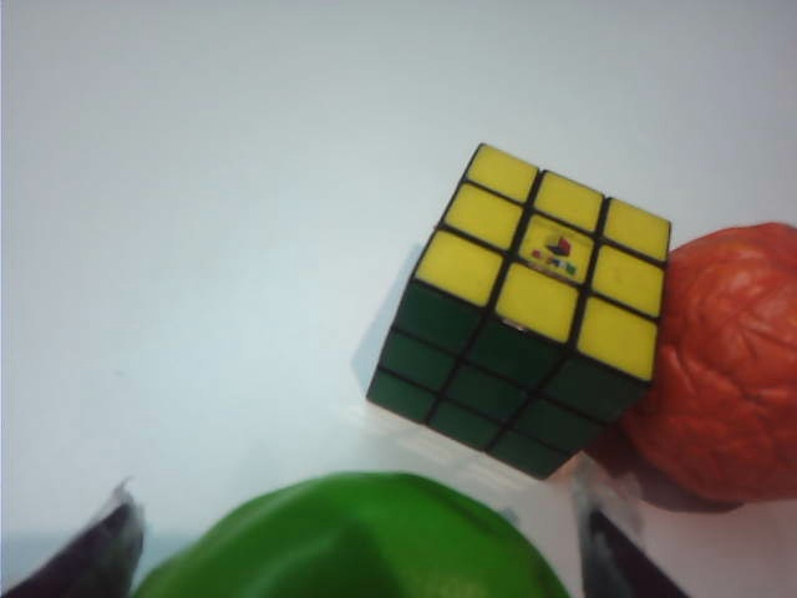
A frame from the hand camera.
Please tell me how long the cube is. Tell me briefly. around 7.9 cm
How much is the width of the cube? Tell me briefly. Maybe 5.5 cm.
